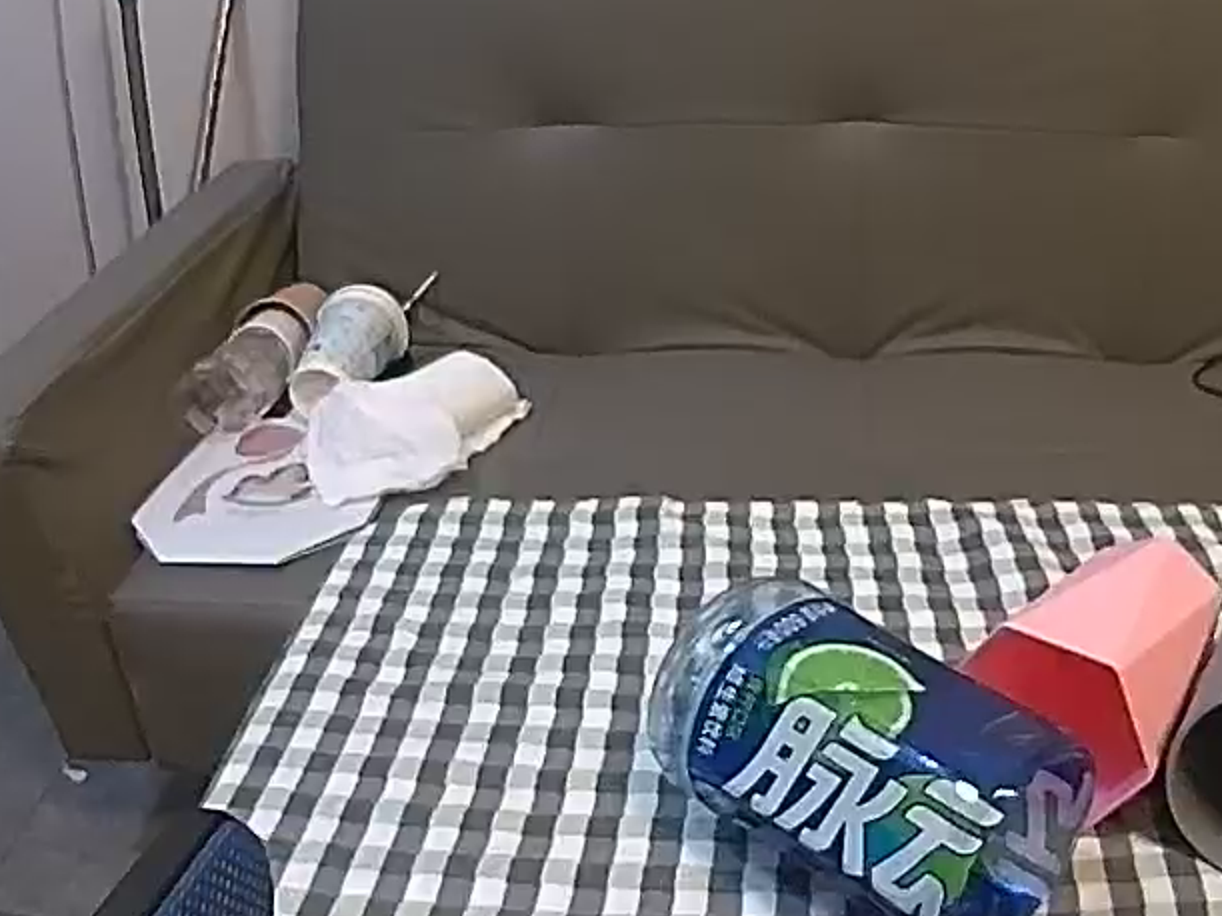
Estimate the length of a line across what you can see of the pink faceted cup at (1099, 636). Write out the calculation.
True span ~ 5.5 cm
Edge pixels: (1055, 584), (1174, 724)
Span in the image = sqrt((1174 - 1055)**2 + (724 - 584)**2) = 184 px
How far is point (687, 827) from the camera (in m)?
0.35
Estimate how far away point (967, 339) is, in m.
1.24
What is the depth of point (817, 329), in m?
1.23
